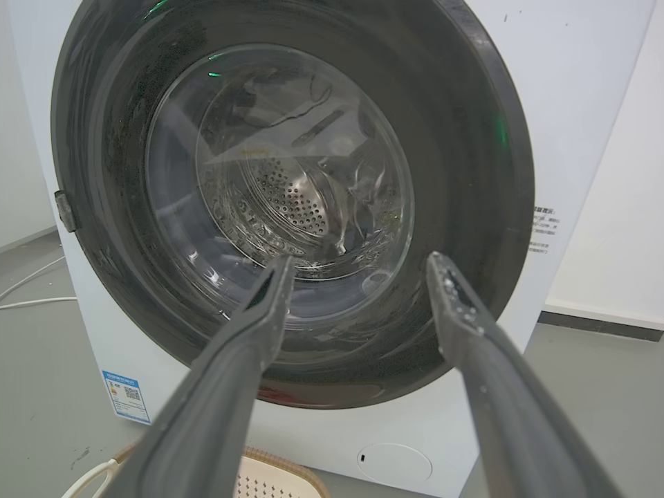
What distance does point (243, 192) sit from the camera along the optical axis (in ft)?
1.430

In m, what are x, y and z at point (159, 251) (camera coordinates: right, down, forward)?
(-0.209, 0.003, 0.427)

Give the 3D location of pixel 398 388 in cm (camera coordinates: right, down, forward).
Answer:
(7.0, 14.9, 36.2)

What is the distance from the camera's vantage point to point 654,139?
24.91 inches

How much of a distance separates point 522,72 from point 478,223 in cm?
12.6

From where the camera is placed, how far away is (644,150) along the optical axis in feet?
2.119

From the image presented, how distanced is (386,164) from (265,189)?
0.162 m

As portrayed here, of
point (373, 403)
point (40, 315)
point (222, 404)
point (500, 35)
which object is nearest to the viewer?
point (222, 404)

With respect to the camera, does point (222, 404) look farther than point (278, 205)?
No

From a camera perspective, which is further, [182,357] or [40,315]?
[40,315]

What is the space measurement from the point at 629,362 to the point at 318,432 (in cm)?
76.2

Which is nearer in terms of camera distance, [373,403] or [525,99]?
[525,99]

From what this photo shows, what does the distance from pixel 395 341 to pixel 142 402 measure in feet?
1.622

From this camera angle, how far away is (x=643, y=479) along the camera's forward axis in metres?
0.519

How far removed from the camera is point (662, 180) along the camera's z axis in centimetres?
65.5

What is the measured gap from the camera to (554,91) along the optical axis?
0.853 ft

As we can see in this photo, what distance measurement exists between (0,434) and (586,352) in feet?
4.073

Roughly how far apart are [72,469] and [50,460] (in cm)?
4.8

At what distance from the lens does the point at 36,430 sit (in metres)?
0.650

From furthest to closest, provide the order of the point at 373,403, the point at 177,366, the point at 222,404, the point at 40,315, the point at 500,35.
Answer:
the point at 40,315 > the point at 177,366 > the point at 373,403 > the point at 500,35 > the point at 222,404

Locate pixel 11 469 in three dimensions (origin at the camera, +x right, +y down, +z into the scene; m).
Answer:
(-0.545, 0.375, 0.581)

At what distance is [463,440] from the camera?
44.7 cm

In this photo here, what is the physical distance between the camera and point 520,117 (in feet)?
0.764
